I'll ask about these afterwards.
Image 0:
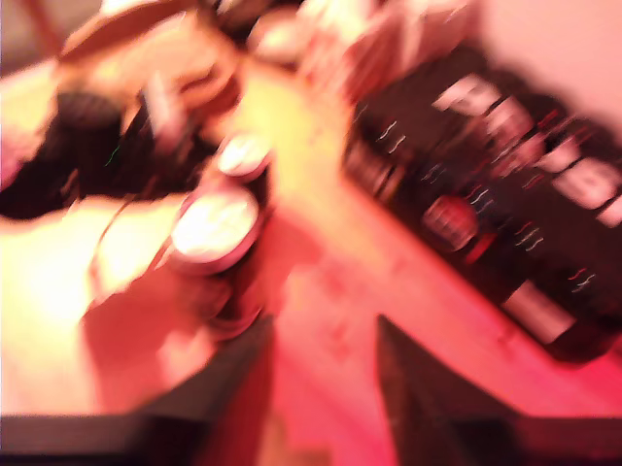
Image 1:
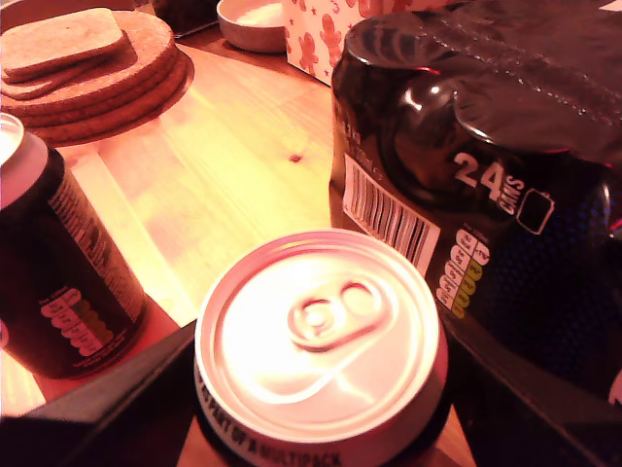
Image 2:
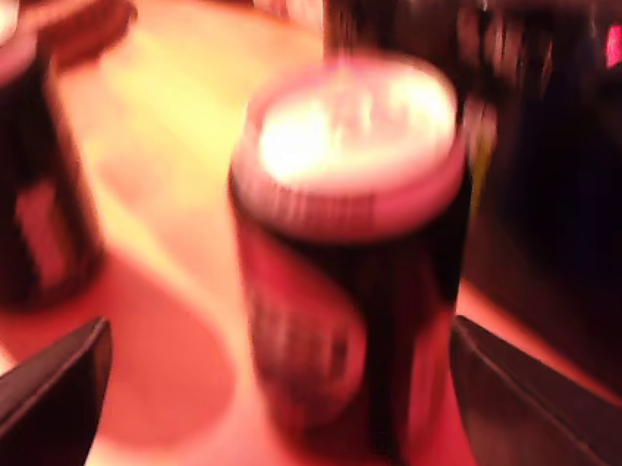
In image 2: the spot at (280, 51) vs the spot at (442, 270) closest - The spot at (442, 270).
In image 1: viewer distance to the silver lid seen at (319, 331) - 94 millimeters.
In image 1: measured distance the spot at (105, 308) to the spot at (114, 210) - 121 millimeters.
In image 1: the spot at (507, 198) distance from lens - 141 millimeters.
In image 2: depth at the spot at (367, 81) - 182 millimeters.
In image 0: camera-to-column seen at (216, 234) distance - 311 millimeters.
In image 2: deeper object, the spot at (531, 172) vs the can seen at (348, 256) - The spot at (531, 172).
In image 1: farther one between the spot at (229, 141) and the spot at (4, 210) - The spot at (229, 141).
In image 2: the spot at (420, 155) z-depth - 156 millimeters.
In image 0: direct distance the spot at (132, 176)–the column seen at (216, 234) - 187 millimeters.
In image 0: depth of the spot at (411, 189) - 528 millimeters.
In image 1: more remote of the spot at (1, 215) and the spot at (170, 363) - The spot at (1, 215).
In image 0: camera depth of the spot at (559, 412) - 476 millimeters.
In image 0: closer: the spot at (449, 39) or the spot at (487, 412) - The spot at (487, 412).
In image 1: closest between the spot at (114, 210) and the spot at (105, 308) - The spot at (105, 308).
